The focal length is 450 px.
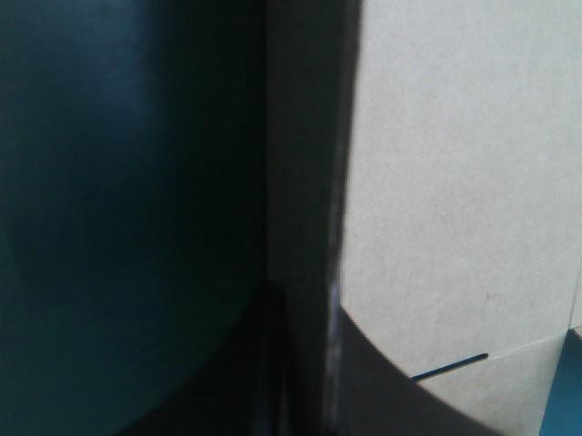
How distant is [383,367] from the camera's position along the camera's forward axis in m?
0.08

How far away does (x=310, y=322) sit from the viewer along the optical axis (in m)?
0.09

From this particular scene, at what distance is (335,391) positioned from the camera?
0.07 metres

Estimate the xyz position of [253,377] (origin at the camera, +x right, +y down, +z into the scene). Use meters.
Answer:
(-0.006, 0.030, 0.074)

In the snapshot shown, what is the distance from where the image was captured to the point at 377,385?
2.77 inches

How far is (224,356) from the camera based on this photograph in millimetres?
81

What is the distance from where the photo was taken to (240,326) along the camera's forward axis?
0.301 feet

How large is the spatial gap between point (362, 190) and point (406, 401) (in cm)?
10.9

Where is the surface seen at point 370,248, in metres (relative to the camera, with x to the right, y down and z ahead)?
(0.033, 0.021, 0.179)

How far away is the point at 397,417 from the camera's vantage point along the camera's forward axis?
0.06 m

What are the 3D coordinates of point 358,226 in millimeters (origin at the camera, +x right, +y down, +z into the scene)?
(28, 12, 173)

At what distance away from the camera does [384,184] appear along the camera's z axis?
0.17 m

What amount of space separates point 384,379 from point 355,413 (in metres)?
0.01

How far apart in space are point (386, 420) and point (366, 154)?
115mm

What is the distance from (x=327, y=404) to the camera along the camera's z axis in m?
0.07

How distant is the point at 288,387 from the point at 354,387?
3.8 centimetres
